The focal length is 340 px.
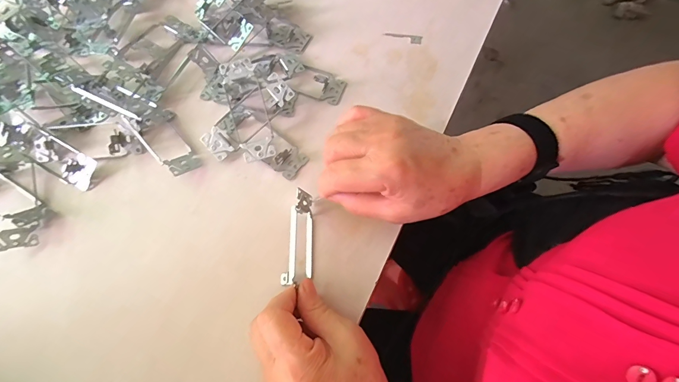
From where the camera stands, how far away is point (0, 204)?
0.330 metres

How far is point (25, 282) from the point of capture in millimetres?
313

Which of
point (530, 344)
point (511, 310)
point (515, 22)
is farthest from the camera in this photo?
point (515, 22)

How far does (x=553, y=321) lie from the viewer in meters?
0.219

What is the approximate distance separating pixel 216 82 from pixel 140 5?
164 millimetres

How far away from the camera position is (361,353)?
0.259m

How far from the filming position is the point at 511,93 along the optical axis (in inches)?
43.71

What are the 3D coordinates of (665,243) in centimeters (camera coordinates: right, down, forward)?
(18.4, 2.9, 19.0)

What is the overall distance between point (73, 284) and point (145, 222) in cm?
8.1

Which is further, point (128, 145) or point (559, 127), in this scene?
point (128, 145)

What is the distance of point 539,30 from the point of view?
137.5cm

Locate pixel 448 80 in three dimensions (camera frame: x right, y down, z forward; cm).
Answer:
(12.9, -13.1, 39.6)

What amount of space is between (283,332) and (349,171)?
130mm

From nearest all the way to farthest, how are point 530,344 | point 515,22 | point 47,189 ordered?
point 530,344 → point 47,189 → point 515,22

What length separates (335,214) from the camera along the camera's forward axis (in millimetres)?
339

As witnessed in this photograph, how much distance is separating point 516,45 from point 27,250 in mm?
1671

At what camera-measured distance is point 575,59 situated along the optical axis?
140.0 centimetres

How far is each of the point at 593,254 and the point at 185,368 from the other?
333mm

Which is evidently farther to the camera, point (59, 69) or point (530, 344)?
point (59, 69)

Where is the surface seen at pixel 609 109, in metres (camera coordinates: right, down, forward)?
(0.225, -0.068, 0.279)

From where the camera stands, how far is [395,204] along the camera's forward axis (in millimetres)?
281

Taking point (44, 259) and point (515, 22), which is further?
point (515, 22)

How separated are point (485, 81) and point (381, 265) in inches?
40.05
